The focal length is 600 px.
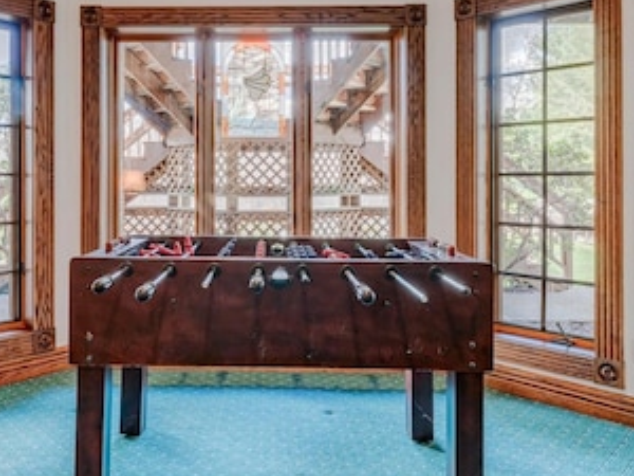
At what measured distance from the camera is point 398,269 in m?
2.02

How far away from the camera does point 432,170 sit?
11.5 feet

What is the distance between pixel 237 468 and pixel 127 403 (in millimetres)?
582

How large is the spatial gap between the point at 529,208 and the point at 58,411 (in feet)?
8.52

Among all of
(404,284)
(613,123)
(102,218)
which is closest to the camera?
(404,284)

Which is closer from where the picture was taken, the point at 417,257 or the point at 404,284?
the point at 404,284

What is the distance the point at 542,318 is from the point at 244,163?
189 centimetres

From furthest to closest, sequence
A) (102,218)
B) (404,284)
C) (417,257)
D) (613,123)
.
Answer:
(102,218) > (613,123) > (417,257) > (404,284)

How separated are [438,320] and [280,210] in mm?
1851

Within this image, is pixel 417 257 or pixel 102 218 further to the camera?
pixel 102 218

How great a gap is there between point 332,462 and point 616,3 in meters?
2.43

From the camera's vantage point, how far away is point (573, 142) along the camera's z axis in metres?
3.10

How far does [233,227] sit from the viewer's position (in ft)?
12.0

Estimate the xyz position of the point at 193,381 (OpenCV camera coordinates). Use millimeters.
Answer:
(-691, 781, 3311)

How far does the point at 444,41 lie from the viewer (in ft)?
11.2

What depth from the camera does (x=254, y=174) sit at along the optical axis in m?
3.71

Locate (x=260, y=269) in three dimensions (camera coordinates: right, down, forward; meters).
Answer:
(-0.19, 0.10, 1.98)

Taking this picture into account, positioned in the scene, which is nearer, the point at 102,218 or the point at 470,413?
the point at 470,413

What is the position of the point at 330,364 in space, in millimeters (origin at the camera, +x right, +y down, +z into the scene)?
(36, 407, 2002)

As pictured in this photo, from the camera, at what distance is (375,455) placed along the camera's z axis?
2.54 metres

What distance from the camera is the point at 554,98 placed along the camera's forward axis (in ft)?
10.3

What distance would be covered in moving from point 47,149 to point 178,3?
114cm

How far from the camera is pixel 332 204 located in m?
3.75
